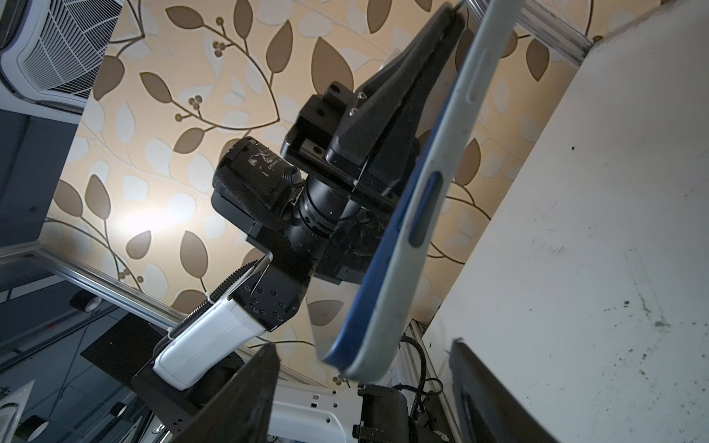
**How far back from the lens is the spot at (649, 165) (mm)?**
309 mm.

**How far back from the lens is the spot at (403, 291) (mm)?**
70 mm.

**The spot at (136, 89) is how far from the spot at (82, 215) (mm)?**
322 mm.

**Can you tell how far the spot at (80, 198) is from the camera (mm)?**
606 mm.

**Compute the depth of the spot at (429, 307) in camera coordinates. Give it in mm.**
671 mm.

